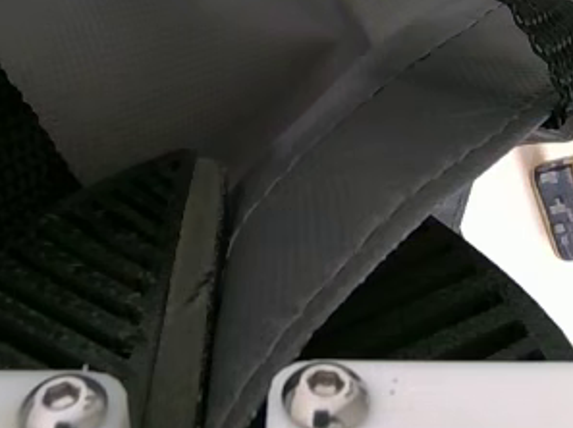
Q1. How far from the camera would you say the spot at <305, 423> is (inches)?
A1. 2.8 in

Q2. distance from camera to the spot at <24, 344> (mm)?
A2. 87 mm

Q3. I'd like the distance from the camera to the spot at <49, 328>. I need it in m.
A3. 0.087 m

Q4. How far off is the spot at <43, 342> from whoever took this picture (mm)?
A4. 86 mm

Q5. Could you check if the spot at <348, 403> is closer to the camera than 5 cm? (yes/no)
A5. no

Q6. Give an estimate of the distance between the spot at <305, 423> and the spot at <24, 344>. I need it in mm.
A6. 35 mm

